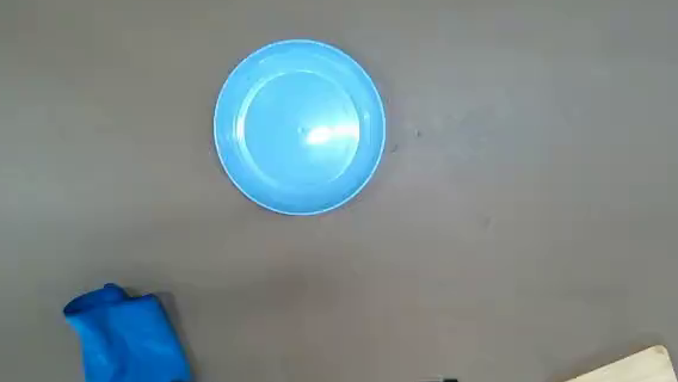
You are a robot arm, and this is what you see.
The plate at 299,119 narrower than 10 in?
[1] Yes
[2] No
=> [1] Yes
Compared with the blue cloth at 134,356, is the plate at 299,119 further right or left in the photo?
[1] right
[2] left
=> [1] right
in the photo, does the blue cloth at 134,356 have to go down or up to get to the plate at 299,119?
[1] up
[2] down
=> [1] up
